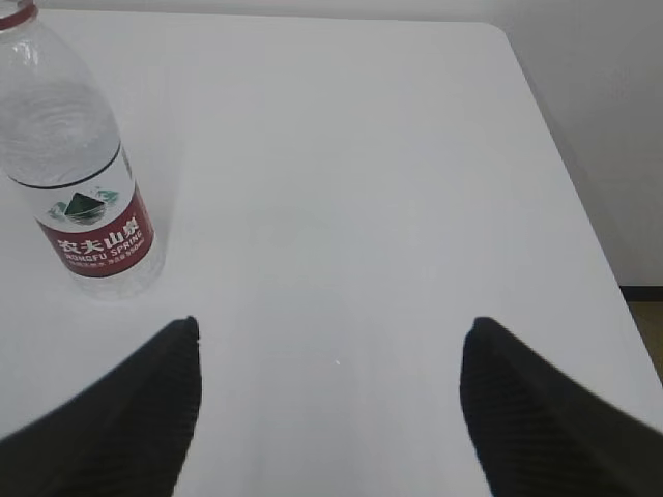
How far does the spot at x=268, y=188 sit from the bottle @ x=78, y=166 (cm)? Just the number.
18.5
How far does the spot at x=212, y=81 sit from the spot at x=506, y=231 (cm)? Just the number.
32.1
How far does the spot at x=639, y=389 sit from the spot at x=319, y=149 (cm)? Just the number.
31.1
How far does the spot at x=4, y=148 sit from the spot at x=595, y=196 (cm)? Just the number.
89.9
